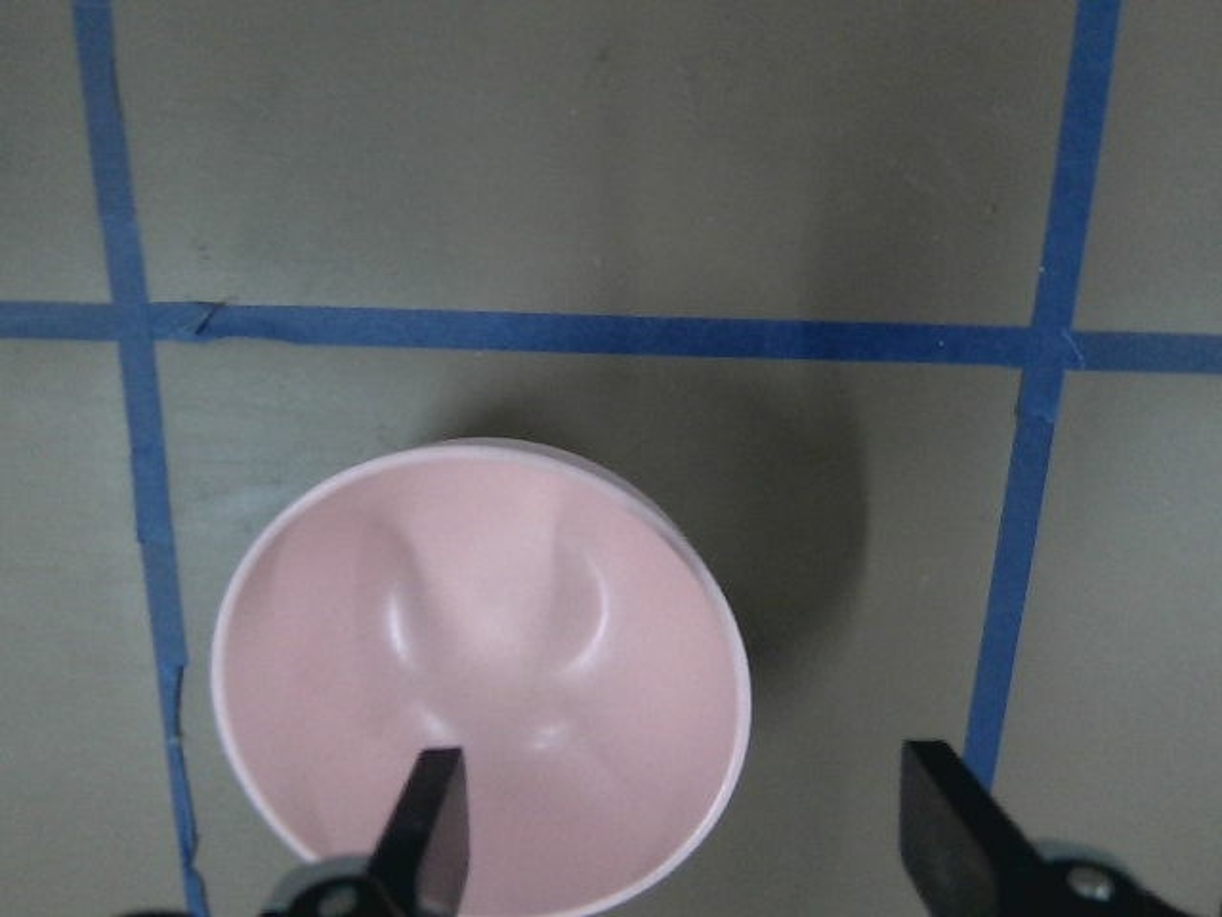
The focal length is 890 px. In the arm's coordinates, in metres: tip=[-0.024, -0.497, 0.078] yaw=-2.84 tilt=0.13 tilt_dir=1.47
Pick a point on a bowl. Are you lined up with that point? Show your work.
Bowl: at (485, 597)
Spot straight below the gripper: (676, 627)
Error right in the image ≈ -0.052 m
Error up in the image ≈ 0.002 m
Image right, in the arm's axes = (cos(yaw), sin(yaw)) = (cos(-2.84), sin(-2.84)) = (-0.955, -0.297)
Image up, in the arm's axes = (-sin(yaw), cos(yaw)) = (0.297, -0.955)
Move = error right × image right + error up × image up = -0.052 × (-0.955, -0.297) + 0.002 × (0.297, -0.955) = (0.050, 0.014) m
Target = tip + move = (-0.024, -0.497) + (0.050, 0.014) = (0.026, -0.483) m
Length of the move = √(0.050² + 0.014²) = 0.052 m
Lined up (within 0.02 m)? 0.052 ≥ 0.02, so no
